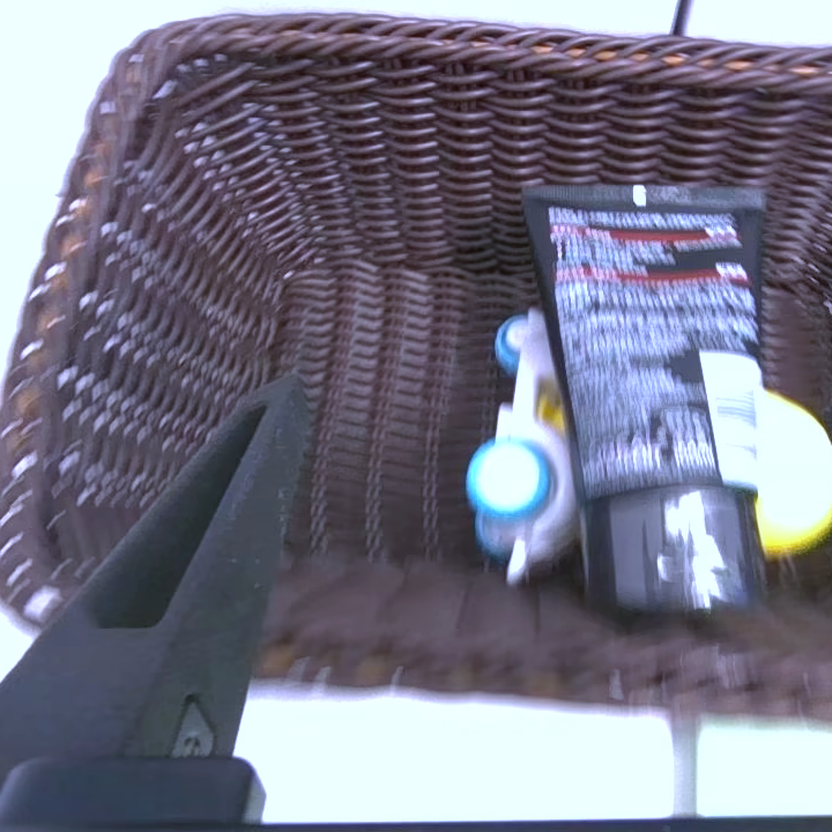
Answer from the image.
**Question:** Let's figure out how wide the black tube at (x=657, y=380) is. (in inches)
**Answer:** 2.2

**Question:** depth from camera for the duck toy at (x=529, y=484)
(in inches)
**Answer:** 8.7

